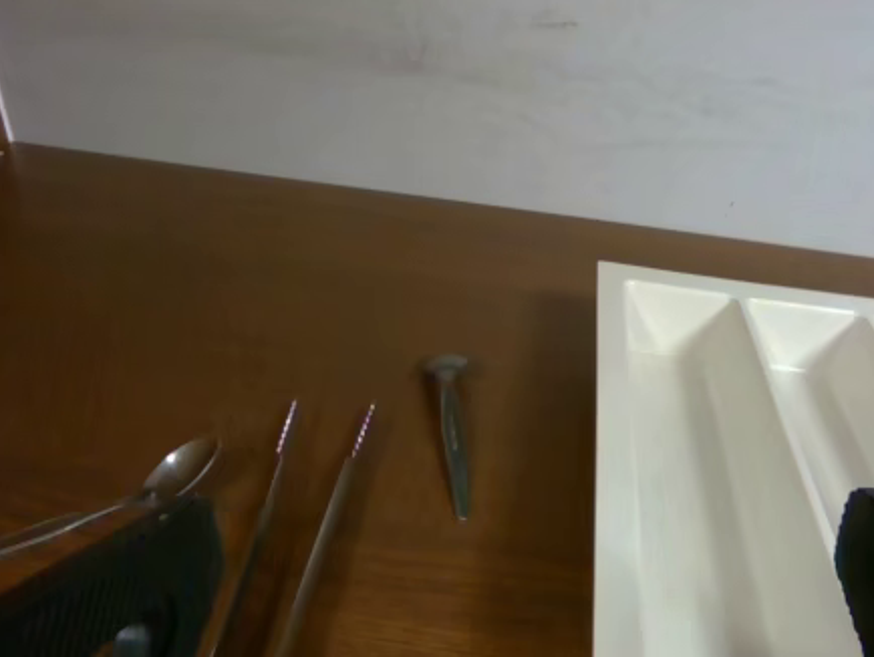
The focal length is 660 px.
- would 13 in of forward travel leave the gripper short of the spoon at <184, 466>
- no
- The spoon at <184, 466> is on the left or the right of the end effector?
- Confirmed: left.
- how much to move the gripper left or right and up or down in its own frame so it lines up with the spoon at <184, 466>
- Shift 6.5 in left and 5.3 in down.
